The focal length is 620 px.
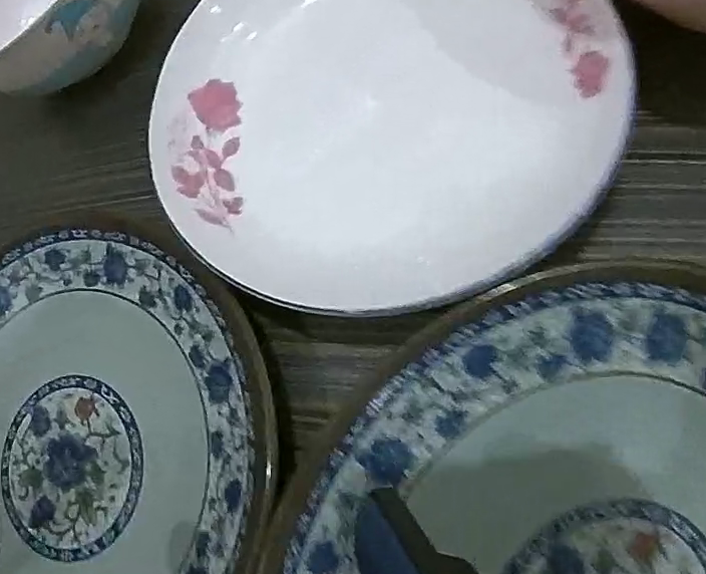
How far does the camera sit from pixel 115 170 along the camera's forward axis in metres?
0.259

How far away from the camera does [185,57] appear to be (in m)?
0.228

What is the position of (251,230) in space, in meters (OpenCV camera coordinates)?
(-0.034, -0.019, 0.210)

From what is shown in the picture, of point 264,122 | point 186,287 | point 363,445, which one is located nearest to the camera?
point 363,445

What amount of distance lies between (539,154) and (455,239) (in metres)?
0.040

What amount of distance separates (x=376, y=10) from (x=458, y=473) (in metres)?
0.170

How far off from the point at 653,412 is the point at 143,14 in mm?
289

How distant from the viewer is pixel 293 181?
219 mm

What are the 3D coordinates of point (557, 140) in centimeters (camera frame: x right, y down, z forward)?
(6.8, -4.6, 19.1)

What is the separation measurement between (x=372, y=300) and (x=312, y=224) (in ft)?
0.164

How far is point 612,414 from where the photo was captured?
0.163m

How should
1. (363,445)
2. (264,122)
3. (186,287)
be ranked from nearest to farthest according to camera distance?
1. (363,445)
2. (186,287)
3. (264,122)

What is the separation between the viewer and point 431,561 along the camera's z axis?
9.0cm

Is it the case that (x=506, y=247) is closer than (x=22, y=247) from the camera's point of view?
Yes

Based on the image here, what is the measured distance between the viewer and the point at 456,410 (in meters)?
0.171

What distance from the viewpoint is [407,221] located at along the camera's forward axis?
203 millimetres

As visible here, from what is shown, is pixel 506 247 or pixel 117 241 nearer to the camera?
pixel 506 247

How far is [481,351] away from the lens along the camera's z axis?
0.559 feet

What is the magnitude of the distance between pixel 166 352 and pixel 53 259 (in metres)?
0.069

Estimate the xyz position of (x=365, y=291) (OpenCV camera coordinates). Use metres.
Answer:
(0.004, 0.001, 0.179)

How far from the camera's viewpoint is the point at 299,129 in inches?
8.89

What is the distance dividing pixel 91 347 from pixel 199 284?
0.057 m

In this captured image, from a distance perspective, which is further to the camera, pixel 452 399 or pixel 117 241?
pixel 117 241
